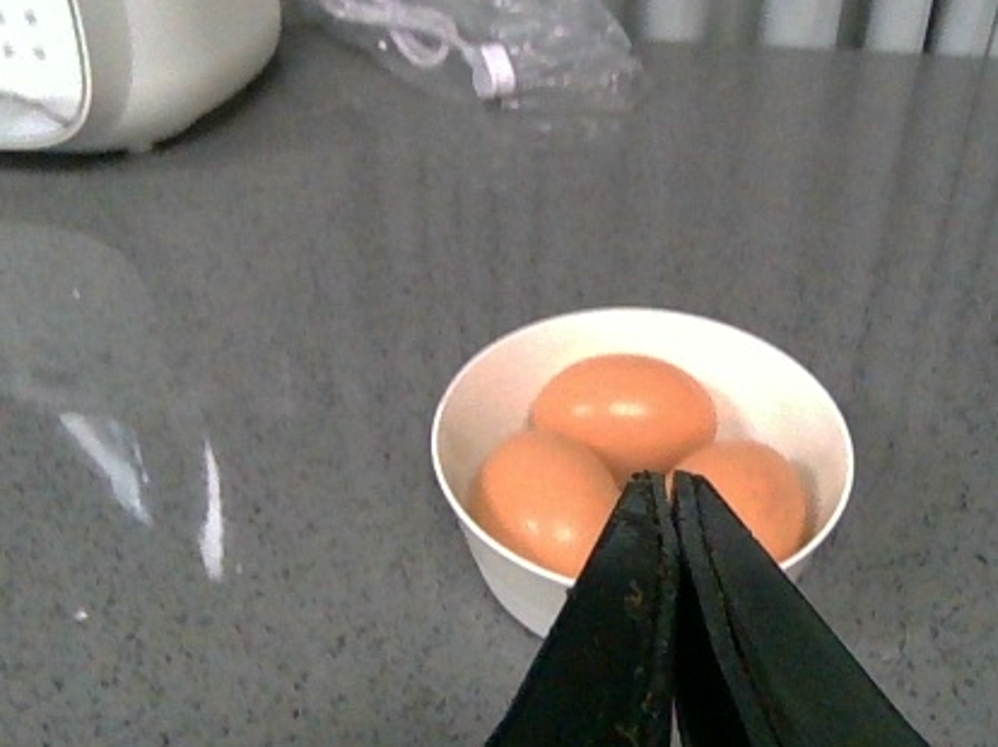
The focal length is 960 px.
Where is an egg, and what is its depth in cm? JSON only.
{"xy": [543, 492], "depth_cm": 25.6}
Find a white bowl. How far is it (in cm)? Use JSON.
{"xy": [767, 398], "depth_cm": 30.3}
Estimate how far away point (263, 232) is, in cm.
46.1
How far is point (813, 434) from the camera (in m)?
0.283
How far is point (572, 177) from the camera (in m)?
0.519
